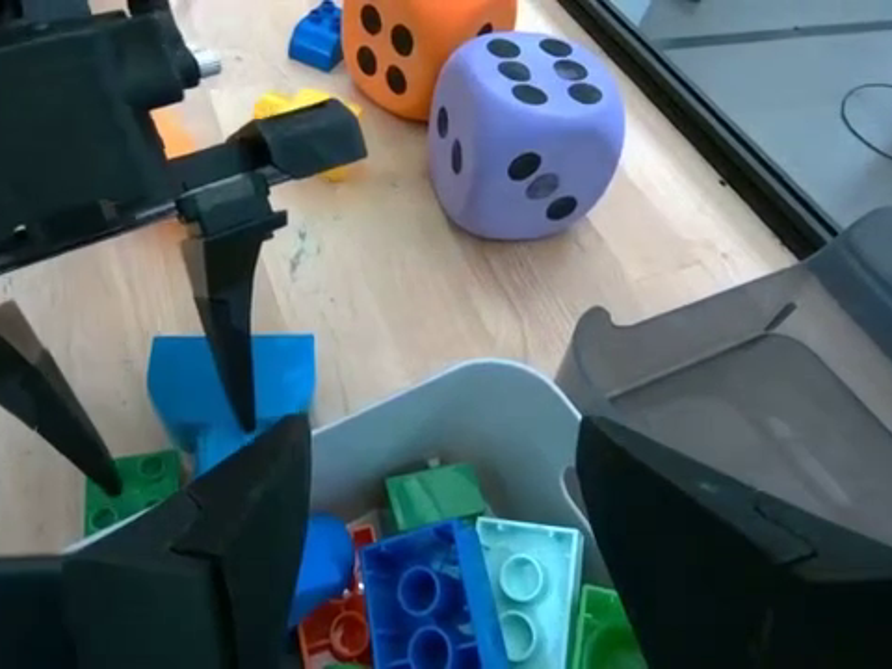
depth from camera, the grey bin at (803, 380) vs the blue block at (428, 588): farther
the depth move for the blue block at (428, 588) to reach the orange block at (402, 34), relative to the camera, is farther
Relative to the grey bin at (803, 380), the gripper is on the left.
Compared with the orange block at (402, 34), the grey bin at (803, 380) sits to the right in the photo.
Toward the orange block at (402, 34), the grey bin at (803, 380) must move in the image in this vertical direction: up.
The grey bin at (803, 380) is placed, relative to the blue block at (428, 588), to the right in this shot.
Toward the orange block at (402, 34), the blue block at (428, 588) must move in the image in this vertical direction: up.
